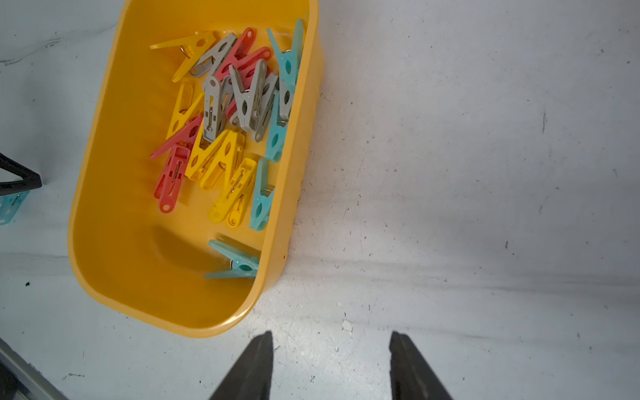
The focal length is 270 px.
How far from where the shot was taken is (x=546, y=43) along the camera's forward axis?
7.52 inches

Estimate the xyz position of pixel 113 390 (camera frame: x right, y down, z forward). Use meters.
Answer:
(-0.193, 0.167, 0.268)

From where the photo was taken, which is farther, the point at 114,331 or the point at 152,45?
the point at 114,331

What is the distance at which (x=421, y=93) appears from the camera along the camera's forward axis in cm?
21.3

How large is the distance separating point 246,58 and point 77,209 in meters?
0.173

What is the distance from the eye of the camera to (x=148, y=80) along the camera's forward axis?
0.245 m

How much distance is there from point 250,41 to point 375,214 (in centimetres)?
18.9

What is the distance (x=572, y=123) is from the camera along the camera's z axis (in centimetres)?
18.2

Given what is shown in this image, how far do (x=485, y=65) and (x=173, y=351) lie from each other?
34.5 centimetres

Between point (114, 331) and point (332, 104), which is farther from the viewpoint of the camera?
point (114, 331)

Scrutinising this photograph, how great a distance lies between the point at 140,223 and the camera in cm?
25.9

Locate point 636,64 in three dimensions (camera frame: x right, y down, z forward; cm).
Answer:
(21.7, -8.7, 17.4)

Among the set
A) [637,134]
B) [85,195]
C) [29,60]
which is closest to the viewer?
[637,134]

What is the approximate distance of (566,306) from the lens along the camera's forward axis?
0.174 metres

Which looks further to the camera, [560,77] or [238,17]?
[238,17]

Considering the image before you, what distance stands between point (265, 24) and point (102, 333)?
1.037 ft

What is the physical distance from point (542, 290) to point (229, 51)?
307 millimetres

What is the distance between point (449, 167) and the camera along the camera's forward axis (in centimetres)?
20.2

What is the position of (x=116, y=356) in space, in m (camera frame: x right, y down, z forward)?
(-0.193, 0.139, 0.271)

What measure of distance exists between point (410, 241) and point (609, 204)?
0.429 ft

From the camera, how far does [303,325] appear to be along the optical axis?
0.223 meters

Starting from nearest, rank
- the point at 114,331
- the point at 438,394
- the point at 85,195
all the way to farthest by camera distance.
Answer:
the point at 438,394, the point at 85,195, the point at 114,331

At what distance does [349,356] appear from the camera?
8.26 inches
